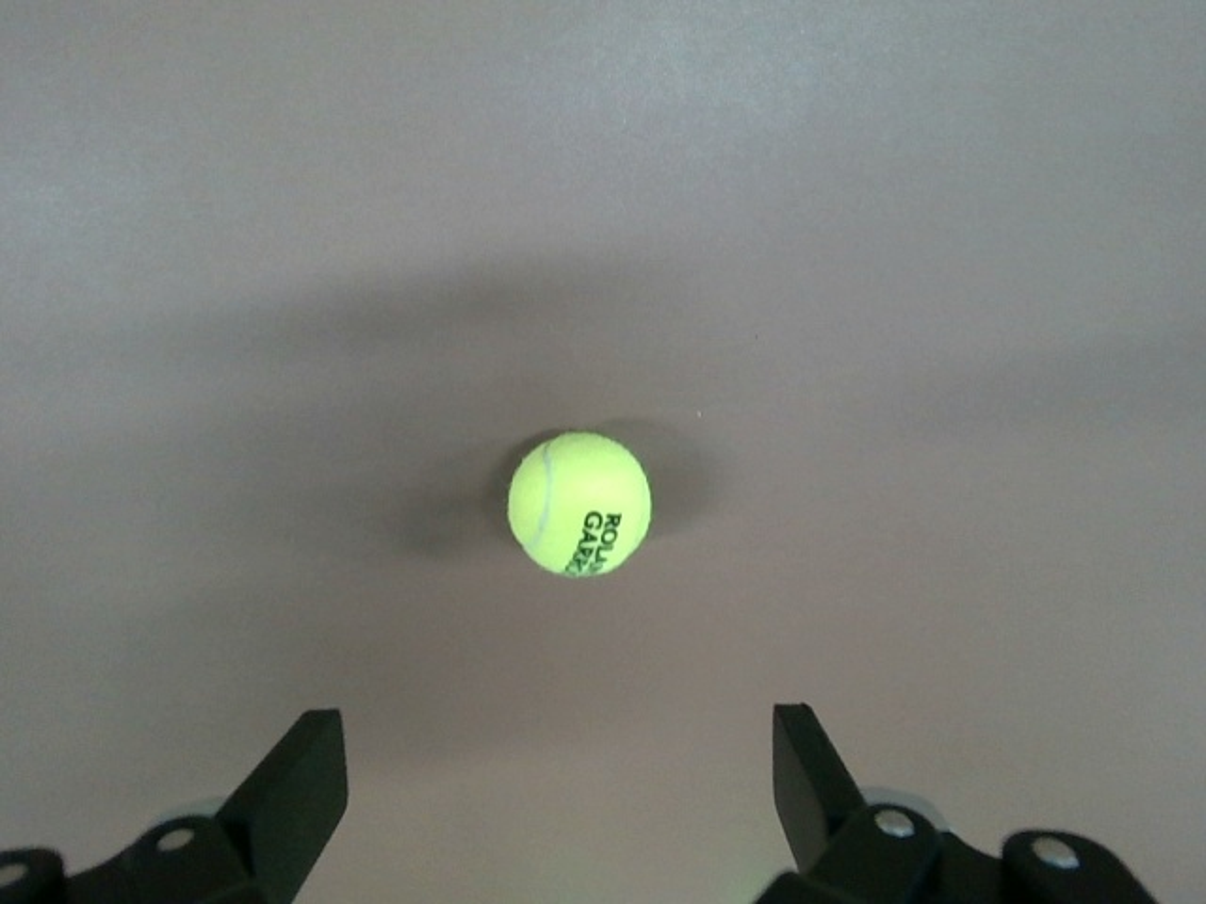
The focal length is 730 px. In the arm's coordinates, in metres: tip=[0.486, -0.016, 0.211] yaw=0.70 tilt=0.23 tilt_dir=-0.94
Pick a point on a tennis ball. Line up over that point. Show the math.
Tennis ball: pixel (579, 503)
Spot straight below the gripper: (584, 454)
Error right in the picture ≈ -0.002 m
Error up in the picture ≈ -0.018 m
Picture right, in the arm's axes = (cos(yaw), sin(yaw)) = (cos(0.70), sin(0.70)) = (0.765, 0.644)
Picture up, in the arm's axes = (-sin(yaw), cos(yaw)) = (-0.644, 0.765)
Move = error right × picture right + error up × picture up = -0.002 × (0.765, 0.644) + (-0.018) × (-0.644, 0.765) = (0.010, -0.015) m
Goal = tip + move = (0.486, -0.016) + (0.010, -0.015) = (0.496, -0.031) m
Distance to move = √(0.010² + (-0.015)²) = 0.018 m
Already lined up (within 0.02 m)? 0.018 < 0.02, so yes
